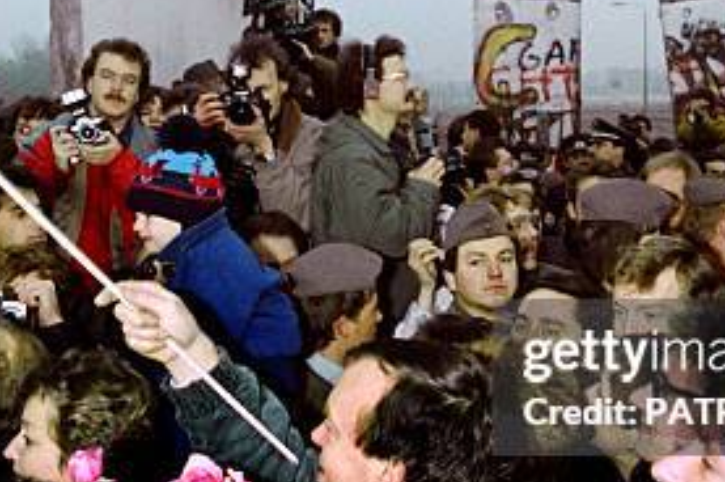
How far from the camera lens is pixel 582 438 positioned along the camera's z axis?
3.52 metres

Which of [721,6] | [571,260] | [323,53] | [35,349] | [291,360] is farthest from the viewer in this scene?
[721,6]

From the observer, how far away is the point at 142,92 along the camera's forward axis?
592 cm

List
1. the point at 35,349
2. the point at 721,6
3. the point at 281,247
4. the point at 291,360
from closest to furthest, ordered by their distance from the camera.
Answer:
the point at 35,349 → the point at 291,360 → the point at 281,247 → the point at 721,6

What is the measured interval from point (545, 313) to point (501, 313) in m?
0.74

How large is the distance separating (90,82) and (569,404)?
284cm

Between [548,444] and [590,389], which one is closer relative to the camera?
[548,444]

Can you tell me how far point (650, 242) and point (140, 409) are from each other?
183cm

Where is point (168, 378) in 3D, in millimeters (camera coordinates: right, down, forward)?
(-456, 323, 3458)

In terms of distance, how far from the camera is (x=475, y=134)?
971 centimetres

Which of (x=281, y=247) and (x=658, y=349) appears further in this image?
(x=281, y=247)

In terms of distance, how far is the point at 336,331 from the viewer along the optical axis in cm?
479

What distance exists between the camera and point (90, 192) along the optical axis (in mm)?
5386

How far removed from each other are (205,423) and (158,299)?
1.03 ft

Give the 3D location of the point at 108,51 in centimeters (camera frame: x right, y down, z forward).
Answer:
(-98, -73, 563)

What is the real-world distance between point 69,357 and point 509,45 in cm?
998

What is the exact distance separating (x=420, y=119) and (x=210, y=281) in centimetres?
632

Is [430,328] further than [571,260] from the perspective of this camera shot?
No

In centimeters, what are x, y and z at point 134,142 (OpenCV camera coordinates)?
(-91, -39, 586)

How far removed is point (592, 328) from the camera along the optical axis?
4.32m

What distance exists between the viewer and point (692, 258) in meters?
4.23

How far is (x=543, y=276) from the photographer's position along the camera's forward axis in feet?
15.8

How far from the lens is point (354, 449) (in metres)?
2.62
